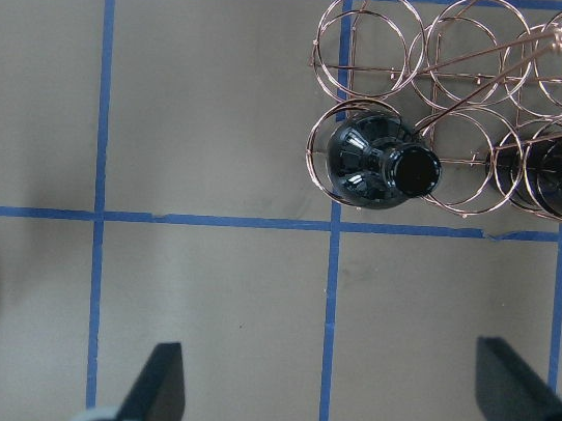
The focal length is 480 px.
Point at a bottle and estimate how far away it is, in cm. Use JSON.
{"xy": [382, 167], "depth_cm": 25.6}
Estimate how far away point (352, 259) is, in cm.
49.6
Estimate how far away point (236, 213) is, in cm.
49.4
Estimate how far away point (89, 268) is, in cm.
49.5
